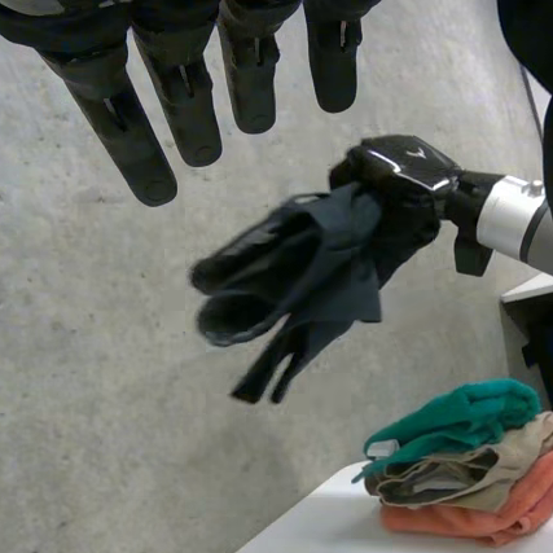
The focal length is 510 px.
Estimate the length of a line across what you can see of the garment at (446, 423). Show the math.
Physical size ≈ 23.5 cm
Edge pixels: (364, 448), (538, 396)
Size in the image = √((538 - 364)² + (448 - 396)²) = 182 px
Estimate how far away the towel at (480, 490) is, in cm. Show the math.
Physical size ≈ 6.7 cm
Edge pixels: (467, 452), (488, 511)
Size in the image = √((488 - 467)² + (511 - 452)²) = 63 px
Distance = focal length × physical size / size in the image = 510 × 6.7 / 63 = 54.2 cm
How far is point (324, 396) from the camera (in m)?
1.004
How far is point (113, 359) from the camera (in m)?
0.693
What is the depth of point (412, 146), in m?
0.488
